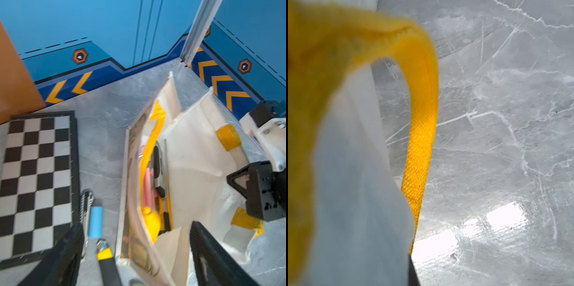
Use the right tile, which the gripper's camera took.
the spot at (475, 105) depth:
9.4in
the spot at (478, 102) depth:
9.4in
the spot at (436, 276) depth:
10.4in
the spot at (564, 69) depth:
9.4in
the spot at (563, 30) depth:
9.2in
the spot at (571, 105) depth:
9.6in
